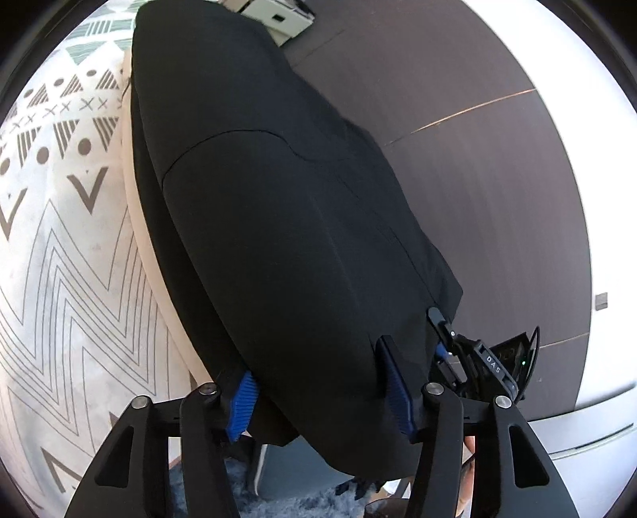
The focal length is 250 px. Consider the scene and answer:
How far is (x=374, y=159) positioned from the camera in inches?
9.84

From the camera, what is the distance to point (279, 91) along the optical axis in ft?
0.488

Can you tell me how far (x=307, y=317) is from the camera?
0.104 meters

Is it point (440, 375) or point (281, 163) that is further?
point (440, 375)

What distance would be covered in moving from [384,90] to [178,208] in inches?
42.99

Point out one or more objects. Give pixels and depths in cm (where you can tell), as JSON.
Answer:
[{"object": "cream garment", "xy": [137, 222]}, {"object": "patterned blanket", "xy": [59, 247]}, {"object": "black garment", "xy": [287, 222], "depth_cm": 10.7}]

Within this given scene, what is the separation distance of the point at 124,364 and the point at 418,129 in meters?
1.084

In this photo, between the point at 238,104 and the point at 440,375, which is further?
the point at 440,375

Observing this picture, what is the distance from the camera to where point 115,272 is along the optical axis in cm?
12.2

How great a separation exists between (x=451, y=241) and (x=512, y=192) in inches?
13.62

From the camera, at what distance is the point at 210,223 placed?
0.327ft

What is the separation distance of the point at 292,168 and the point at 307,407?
120 mm

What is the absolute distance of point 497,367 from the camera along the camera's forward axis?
0.171 metres

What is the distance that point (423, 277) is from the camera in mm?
224

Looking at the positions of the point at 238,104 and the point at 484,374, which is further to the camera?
the point at 484,374

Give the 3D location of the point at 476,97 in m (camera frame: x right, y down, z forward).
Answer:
(0.613, -0.700, 0.616)

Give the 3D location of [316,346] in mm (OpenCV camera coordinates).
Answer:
(-2, 31, 104)

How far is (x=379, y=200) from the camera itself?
0.215 meters
